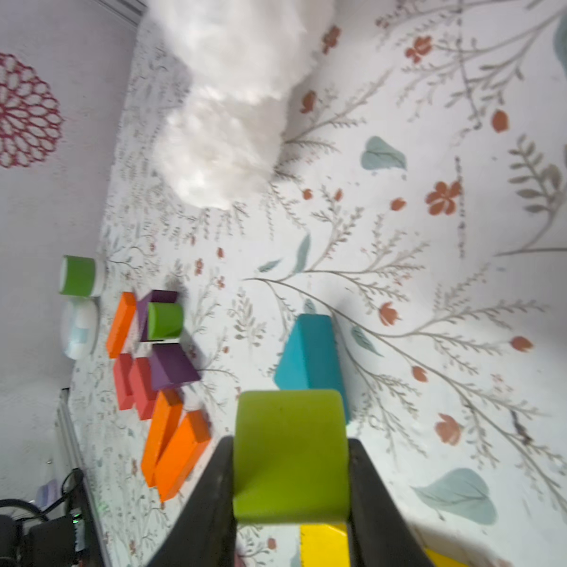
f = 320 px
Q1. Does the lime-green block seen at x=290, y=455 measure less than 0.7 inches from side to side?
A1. Nope.

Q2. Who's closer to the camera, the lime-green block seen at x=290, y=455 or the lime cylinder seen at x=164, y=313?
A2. lime-green block

